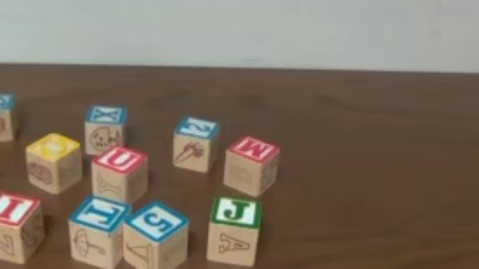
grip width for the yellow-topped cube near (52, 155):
3.9cm
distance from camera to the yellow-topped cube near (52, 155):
39.9cm
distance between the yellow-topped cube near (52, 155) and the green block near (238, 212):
13.9cm
